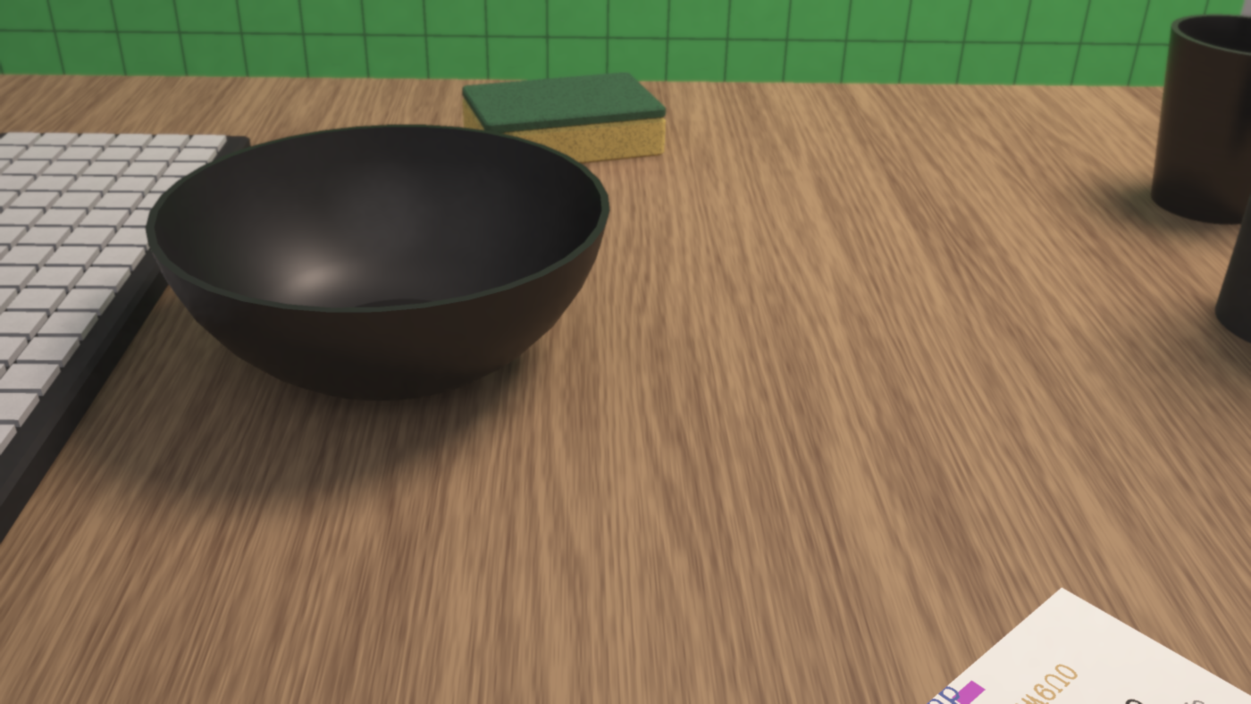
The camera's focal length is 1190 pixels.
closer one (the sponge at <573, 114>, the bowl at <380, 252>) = The bowl.
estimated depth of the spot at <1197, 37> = 60 centimetres.
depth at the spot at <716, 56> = 101 centimetres.
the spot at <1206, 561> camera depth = 37 centimetres.
